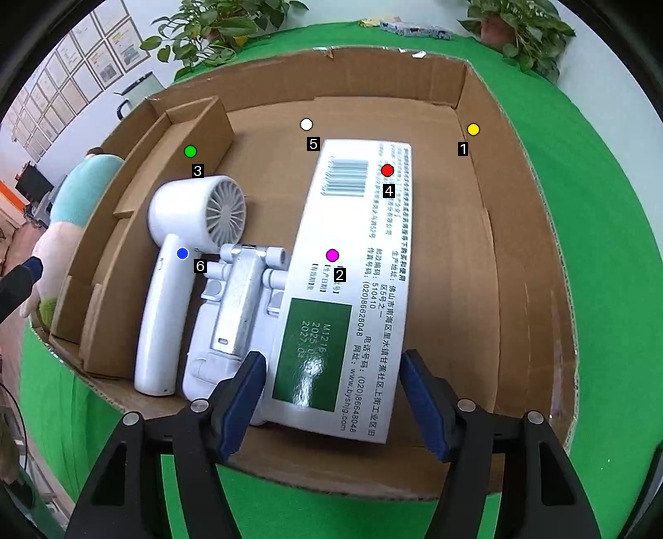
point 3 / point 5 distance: 4.7 inches
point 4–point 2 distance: 2.5 inches
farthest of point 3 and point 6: point 3
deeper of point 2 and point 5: point 5
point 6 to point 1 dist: 10.4 inches
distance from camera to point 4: 5.3 inches
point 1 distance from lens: 7.2 inches
